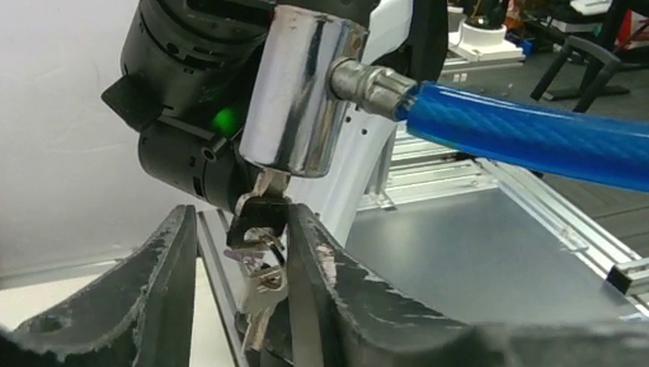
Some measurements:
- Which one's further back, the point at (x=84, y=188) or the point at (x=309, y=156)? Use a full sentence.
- Given the point at (x=84, y=188) and the point at (x=309, y=156), the farther one from the lens is the point at (x=84, y=188).
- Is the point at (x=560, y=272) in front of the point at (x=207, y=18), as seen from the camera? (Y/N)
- N
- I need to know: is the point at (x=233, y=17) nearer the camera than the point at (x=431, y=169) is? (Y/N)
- Y
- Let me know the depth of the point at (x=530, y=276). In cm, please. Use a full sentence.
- Looking through the camera, the point at (x=530, y=276) is about 78.0 centimetres away.
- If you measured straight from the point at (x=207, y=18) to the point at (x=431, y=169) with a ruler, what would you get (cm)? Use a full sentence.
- As the crow flies, the point at (x=207, y=18) to the point at (x=431, y=169) is 83.6 centimetres.
